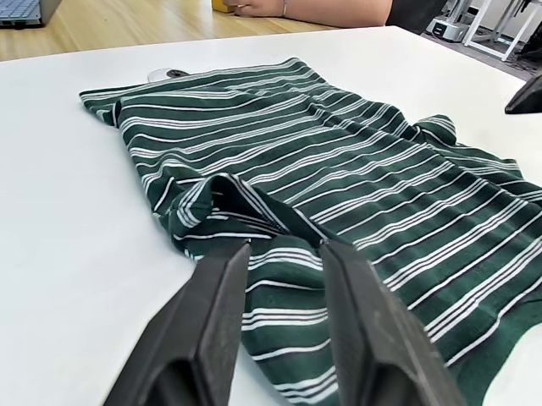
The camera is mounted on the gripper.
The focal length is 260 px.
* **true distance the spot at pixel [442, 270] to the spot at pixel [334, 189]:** 100mm
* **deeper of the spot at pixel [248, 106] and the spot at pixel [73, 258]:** The spot at pixel [248, 106]
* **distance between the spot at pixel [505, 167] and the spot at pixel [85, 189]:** 400mm
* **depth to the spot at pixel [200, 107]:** 286mm
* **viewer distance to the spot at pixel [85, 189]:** 197mm
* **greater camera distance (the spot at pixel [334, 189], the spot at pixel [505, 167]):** The spot at pixel [505, 167]
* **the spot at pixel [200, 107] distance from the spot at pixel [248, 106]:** 56mm
